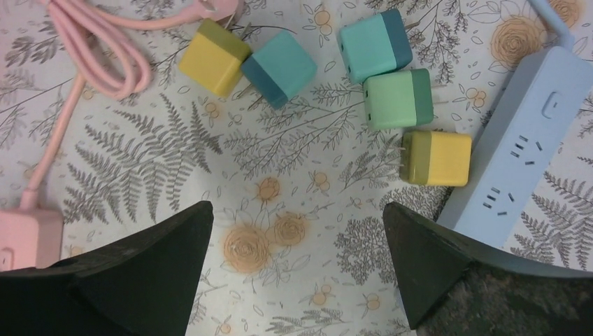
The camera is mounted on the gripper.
Horizontal direction for moving the yellow plug at 217,52 to the teal plug at 373,43? (left/right) right
If the gripper travels 0.06 meters the way it's pointing, do its fingertips stop short of the point level with the teal plug at 373,43? yes
Does the gripper overshoot the yellow plug at 217,52 with its fingertips when it advances 0.3 meters in its pointing direction? yes
